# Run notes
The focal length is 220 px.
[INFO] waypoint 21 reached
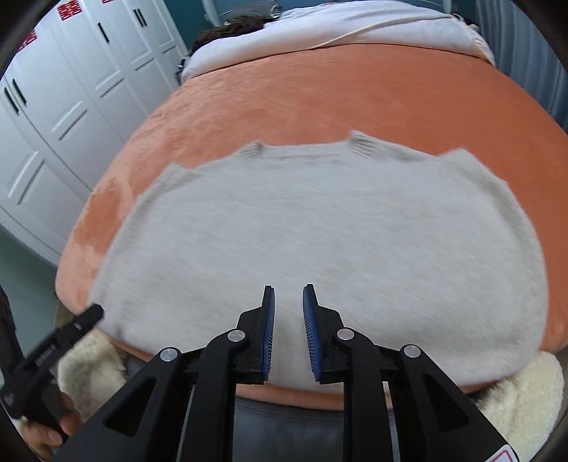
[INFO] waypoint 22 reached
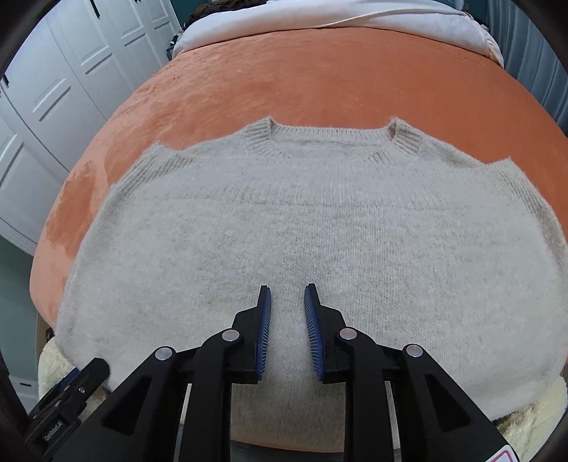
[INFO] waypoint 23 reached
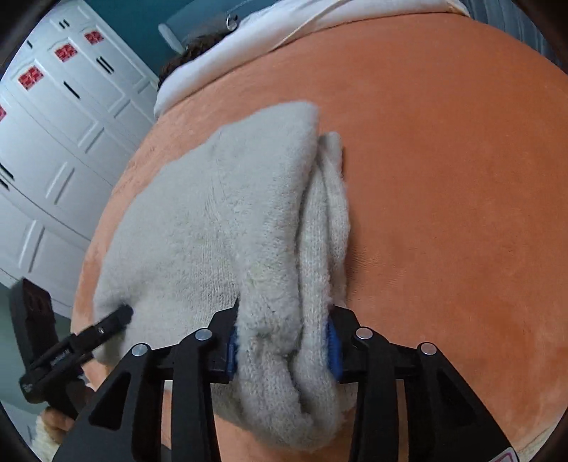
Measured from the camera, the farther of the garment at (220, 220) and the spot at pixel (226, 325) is the garment at (220, 220).
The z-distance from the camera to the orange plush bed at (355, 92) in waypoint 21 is 372 millimetres.
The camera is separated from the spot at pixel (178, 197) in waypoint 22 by 170 millimetres.
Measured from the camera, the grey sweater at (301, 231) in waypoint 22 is 139 millimetres away.
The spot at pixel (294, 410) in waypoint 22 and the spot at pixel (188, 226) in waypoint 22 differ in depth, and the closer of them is the spot at pixel (294, 410) in waypoint 22.
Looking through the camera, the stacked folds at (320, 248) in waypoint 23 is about 104 millimetres away.
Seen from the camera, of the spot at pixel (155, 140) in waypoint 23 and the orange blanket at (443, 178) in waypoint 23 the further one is the spot at pixel (155, 140) in waypoint 23.
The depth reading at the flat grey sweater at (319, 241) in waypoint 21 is 192 millimetres.
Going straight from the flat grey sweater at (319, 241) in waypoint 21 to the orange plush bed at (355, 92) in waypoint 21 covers 380 millimetres.
